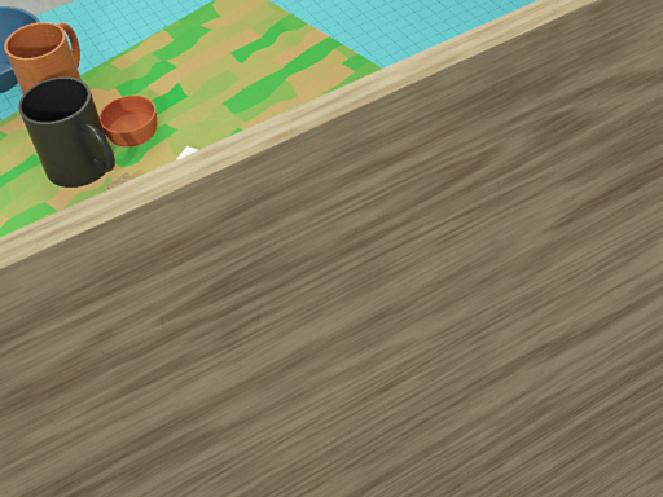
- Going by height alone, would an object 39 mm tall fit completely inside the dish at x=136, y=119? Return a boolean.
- False
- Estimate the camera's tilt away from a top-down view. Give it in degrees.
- 41 degrees.
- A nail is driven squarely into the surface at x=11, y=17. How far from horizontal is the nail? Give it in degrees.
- 28 degrees.
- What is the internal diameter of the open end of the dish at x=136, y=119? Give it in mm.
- 62 mm.
